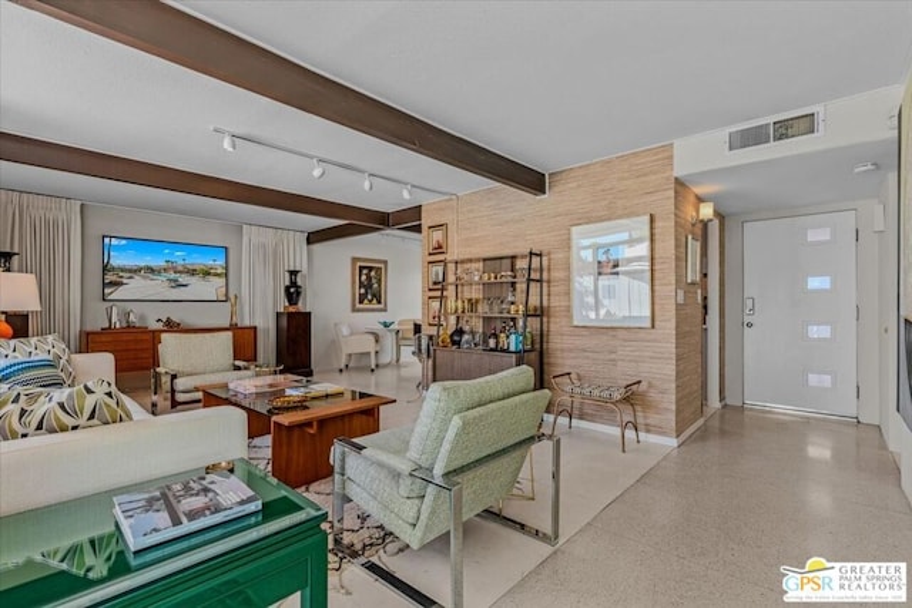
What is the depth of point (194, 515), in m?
1.185
